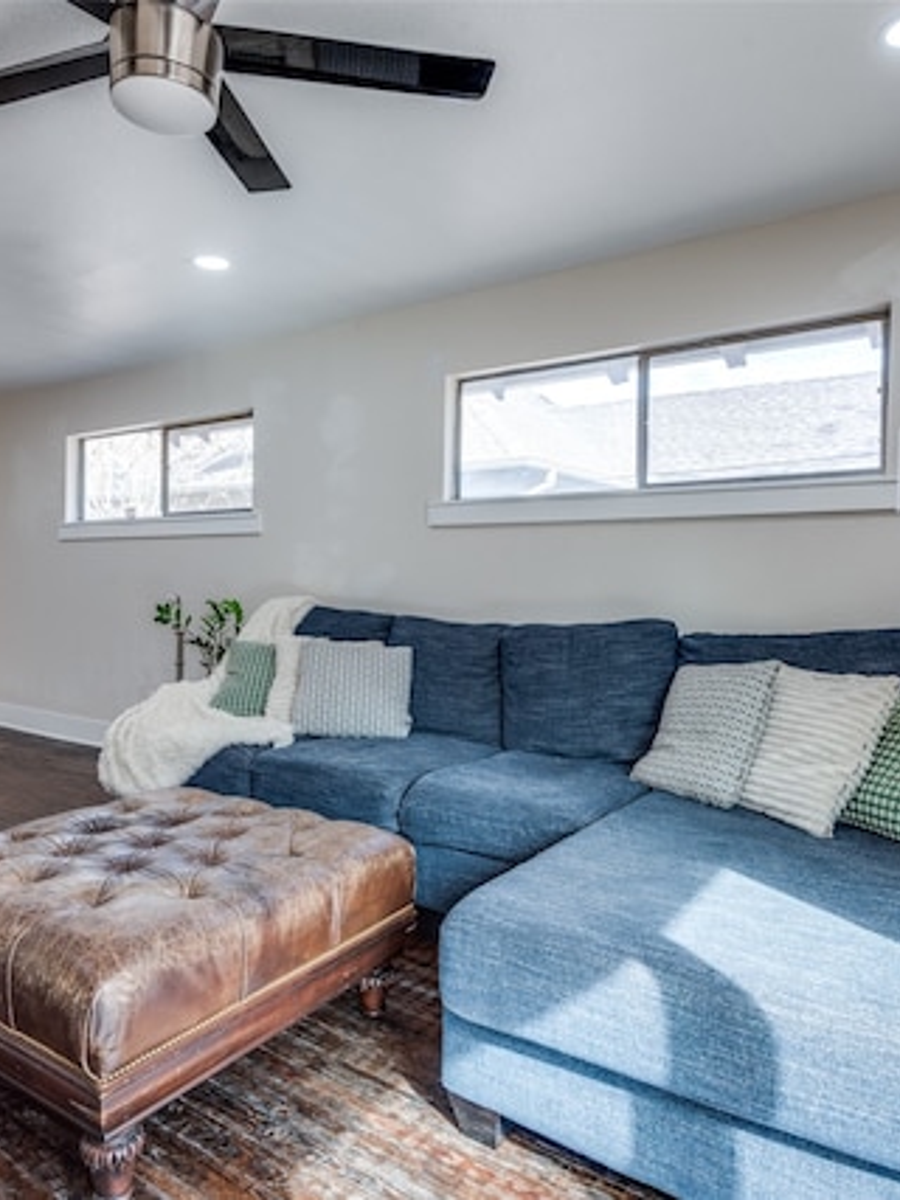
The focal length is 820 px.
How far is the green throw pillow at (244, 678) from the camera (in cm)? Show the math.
Opposite edges: (255, 640), (235, 716)
True size ≈ 33.2 cm
Size in pixels = √((255 − 235)² + (716 − 640)²) = 79 px
Depth = focal length × true size / size in pixels = 820 × 33.2 / 79 = 344.6 cm
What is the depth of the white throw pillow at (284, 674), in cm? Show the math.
Opposite edges: (289, 635), (276, 721)
True size ≈ 36.5 cm
Size in pixels = √((289 − 276)² + (721 − 635)²) = 87 px
Depth = focal length × true size / size in pixels = 820 × 36.5 / 87 = 344.0 cm
